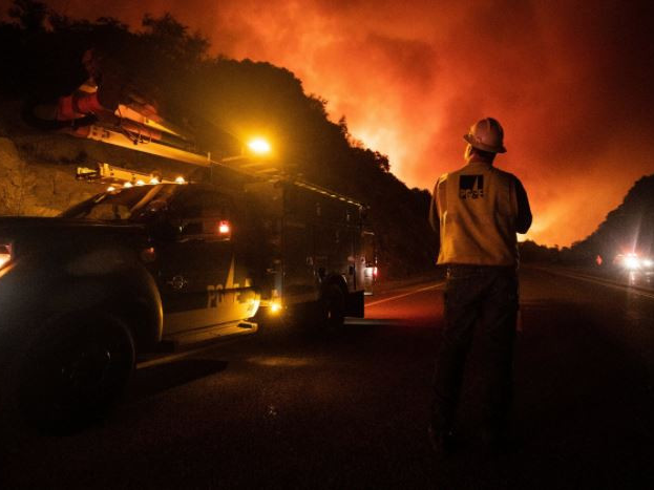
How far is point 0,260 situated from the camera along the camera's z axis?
10.9 feet

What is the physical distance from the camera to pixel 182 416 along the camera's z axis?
3.76m

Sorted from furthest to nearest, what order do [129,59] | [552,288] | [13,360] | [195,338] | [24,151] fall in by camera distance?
[129,59]
[552,288]
[24,151]
[195,338]
[13,360]

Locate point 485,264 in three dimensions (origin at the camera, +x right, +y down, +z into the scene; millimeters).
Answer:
(1057, 133, 2969)

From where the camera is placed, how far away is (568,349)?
610 cm

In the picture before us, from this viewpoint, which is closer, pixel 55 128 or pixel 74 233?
pixel 74 233

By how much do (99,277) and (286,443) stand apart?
80.3 inches

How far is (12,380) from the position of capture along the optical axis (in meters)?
3.20

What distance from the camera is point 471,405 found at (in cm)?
385

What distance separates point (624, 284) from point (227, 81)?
26.9m

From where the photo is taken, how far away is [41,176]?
509 inches

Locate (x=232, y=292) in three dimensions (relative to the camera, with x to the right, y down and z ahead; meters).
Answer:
(-1.12, 0.57, 5.57)

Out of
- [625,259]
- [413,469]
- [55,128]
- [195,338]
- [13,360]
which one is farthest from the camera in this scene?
[625,259]

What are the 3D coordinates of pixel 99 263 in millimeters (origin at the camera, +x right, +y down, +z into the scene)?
(-1857, 155, 3874)

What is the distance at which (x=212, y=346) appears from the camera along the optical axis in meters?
6.83

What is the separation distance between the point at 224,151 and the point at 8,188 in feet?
24.0

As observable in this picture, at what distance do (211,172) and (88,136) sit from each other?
83.1 inches

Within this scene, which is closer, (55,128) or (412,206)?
(55,128)

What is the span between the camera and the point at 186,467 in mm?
2823

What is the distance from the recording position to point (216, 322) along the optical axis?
17.3ft

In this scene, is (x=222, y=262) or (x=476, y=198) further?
(x=222, y=262)

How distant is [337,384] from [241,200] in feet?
9.07

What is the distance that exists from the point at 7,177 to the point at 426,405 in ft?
41.5
